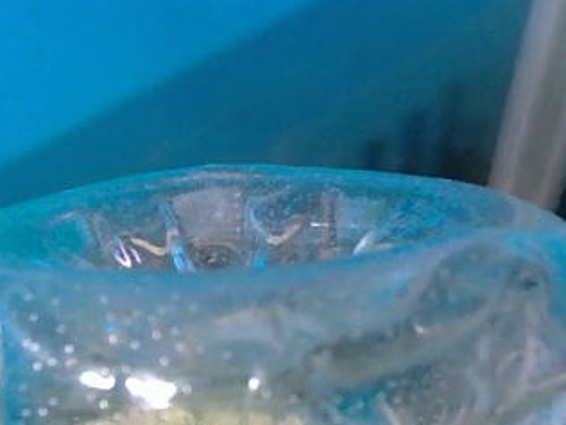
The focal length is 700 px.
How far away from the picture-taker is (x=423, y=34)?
400mm

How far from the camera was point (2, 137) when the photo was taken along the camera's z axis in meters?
0.22

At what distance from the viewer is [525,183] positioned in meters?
0.61

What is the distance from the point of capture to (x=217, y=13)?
27.2 cm

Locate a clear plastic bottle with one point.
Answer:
[233, 384]

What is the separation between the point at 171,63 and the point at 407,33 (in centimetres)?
16.9

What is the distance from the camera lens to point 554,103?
557mm

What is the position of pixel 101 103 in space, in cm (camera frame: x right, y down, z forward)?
(-6.5, -3.9, 24.7)

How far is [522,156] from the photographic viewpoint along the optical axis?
0.59m

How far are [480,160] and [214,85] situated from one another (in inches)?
12.83

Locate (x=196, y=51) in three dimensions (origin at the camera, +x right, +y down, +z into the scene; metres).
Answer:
(-0.034, -0.063, 0.272)

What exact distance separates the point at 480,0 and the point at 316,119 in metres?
0.15

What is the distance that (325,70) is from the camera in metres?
0.34

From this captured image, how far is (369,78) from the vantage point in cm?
37.8
